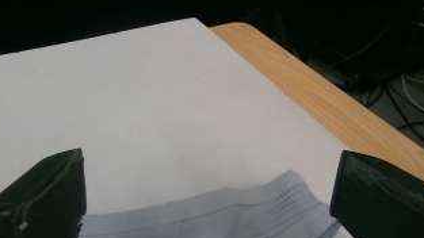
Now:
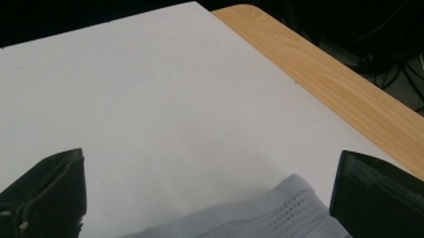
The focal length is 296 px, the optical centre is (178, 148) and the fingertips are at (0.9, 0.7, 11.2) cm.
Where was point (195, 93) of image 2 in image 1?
[194, 100]
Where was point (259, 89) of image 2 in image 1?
[251, 98]
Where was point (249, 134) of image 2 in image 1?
[243, 136]
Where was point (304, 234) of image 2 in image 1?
[296, 220]
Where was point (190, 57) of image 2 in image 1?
[189, 67]
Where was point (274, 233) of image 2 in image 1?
[270, 218]
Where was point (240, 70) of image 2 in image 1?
[234, 81]
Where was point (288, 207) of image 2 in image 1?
[283, 197]
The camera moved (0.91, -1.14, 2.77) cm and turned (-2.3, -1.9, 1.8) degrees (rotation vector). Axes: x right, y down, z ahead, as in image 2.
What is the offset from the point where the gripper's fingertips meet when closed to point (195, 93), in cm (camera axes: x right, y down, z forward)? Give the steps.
In image 1: (194, 100)
Lens distortion: small
Without the rotation = (194, 100) rotated by (2.3, 1.9, -1.8) degrees = (202, 87)
Shift in x = 202 - 195 = 7 px, too small to triangulate
Depth by eye ≈ 28.3 cm
Right of the camera = (x - centre x) * depth / focal length = (195 - 178) * 28.3 / 296 = 1.6 cm
Down from the camera = (y - centre y) * depth / focal length = (93 - 148) * 28.3 / 296 = -5.3 cm
Offset = (right, down, depth) - fingertips = (1.6, -5.3, 28.3) - (0.9, 0.7, 11.2) = (0.7, -6.0, 17.1) cm
Would closing now pinch that exact spot? no
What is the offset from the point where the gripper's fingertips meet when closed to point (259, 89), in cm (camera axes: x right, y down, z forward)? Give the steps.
In image 1: (251, 98)
Lens distortion: small
Without the rotation = (251, 98) rotated by (2.3, 1.9, -1.8) degrees = (260, 83)
Shift in y = 83 - 89 = -6 px, too small to triangulate
Depth by eye ≈ 28.8 cm
Right of the camera = (x - centre x) * depth / focal length = (259 - 178) * 28.8 / 296 = 7.9 cm
Down from the camera = (y - centre y) * depth / focal length = (89 - 148) * 28.8 / 296 = -5.7 cm
Offset = (right, down, depth) - fingertips = (7.9, -5.7, 28.8) - (0.9, 0.7, 11.2) = (7.0, -6.4, 17.6) cm
Would closing now pinch that exact spot? no
